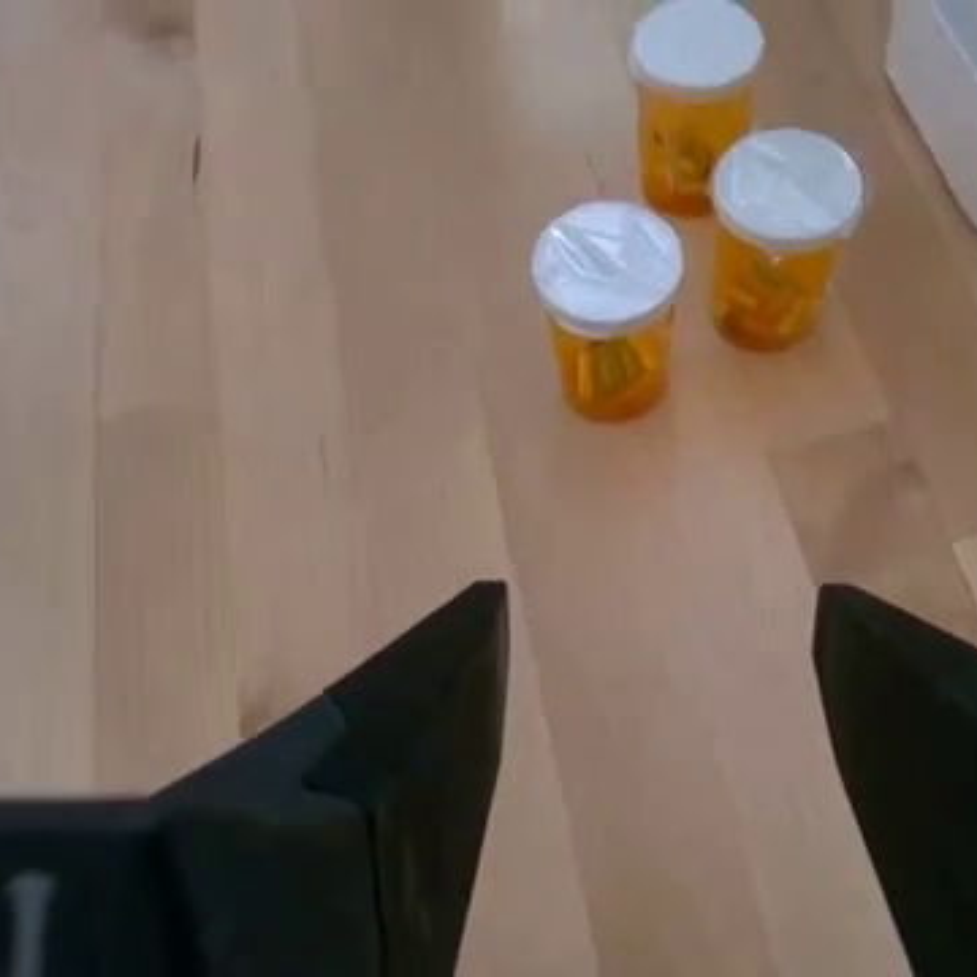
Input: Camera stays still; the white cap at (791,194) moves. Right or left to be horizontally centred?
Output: left
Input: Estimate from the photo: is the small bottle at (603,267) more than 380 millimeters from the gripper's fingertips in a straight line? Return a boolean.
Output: false
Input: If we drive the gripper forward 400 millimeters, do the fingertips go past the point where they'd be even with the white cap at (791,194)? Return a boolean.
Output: true
